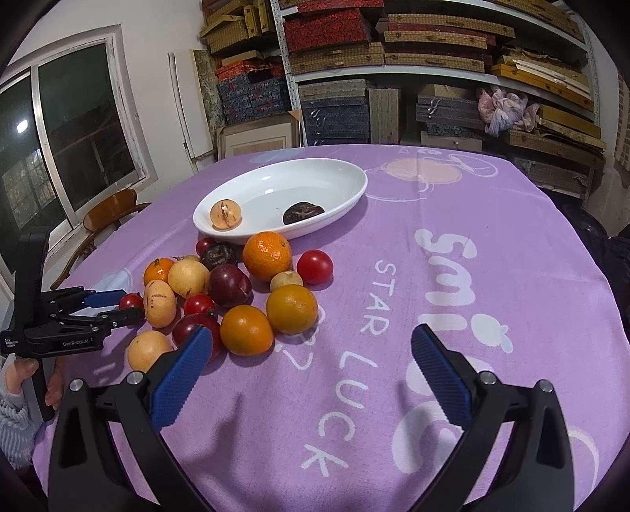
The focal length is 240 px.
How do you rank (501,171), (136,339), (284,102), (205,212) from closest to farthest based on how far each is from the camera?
(136,339) → (205,212) → (501,171) → (284,102)

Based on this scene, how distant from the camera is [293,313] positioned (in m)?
0.165

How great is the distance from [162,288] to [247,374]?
0.116m

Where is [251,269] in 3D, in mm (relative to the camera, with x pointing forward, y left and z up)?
(216, 54, -9)

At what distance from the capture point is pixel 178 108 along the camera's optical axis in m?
1.180

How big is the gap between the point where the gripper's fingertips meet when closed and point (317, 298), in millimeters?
82

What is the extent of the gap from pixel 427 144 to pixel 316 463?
1.359 metres

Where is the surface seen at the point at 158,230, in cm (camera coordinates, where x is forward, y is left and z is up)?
(40.0, 29.5, 5.7)

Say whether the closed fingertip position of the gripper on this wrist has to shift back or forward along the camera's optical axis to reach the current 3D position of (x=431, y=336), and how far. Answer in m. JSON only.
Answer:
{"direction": "back", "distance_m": 0.038}

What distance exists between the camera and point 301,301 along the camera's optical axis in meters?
0.170

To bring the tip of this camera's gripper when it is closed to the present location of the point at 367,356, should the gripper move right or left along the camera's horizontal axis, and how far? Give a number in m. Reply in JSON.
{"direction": "right", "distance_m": 0.039}

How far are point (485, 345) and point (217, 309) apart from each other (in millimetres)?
228

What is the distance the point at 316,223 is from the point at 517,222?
0.288 metres

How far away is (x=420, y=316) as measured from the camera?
177mm

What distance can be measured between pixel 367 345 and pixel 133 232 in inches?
20.38

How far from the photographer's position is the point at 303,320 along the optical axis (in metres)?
0.166

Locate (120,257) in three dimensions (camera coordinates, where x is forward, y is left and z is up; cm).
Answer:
(34.8, 35.6, 0.4)

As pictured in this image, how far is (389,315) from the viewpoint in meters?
0.185

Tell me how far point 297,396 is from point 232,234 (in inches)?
6.93

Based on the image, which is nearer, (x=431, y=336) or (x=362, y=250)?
(x=431, y=336)

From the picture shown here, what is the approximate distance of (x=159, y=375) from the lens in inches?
2.61

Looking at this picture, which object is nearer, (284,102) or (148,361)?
(148,361)

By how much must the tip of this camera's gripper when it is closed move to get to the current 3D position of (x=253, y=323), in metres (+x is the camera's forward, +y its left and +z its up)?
(0.030, 0.041, -0.008)

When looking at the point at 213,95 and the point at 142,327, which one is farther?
the point at 213,95

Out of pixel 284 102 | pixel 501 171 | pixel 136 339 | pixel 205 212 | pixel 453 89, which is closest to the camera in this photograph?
pixel 136 339

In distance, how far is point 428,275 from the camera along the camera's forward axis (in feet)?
0.688

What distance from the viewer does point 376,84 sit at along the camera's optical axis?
1080 mm
